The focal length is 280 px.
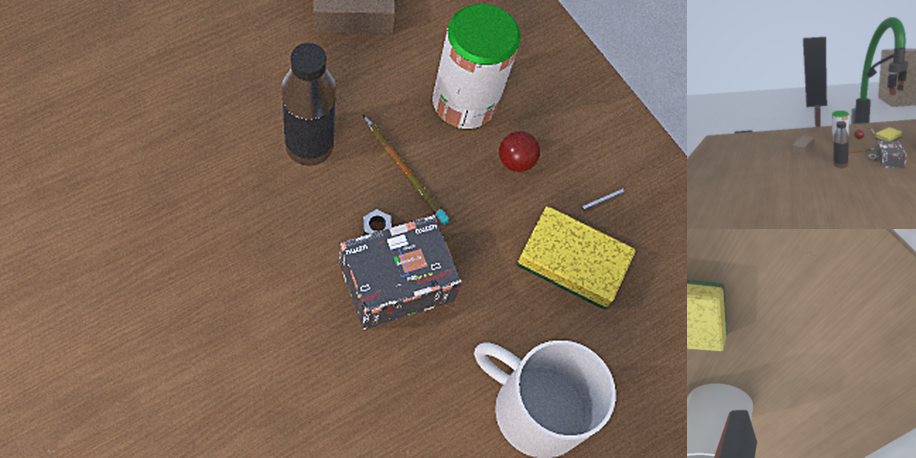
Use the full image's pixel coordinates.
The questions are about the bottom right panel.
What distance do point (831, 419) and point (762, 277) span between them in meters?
0.232

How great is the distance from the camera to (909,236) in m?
0.721

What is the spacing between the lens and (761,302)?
0.861 feet

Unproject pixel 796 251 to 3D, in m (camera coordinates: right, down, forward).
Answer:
(-0.004, -0.076, 0.230)

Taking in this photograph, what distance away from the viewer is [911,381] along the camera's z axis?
0.342m

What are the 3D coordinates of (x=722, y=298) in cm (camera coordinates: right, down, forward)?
(-6.8, -3.9, 24.6)

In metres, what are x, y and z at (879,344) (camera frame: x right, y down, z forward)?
(0.085, 0.002, 0.301)

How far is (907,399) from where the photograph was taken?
366 mm

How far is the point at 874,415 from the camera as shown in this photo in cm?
38.8

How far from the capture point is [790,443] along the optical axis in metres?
0.430

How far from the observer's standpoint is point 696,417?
301 millimetres

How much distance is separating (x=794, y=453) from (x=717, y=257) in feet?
1.096

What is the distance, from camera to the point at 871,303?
0.870ft

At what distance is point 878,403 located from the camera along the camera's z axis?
369mm

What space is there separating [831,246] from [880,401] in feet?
0.732
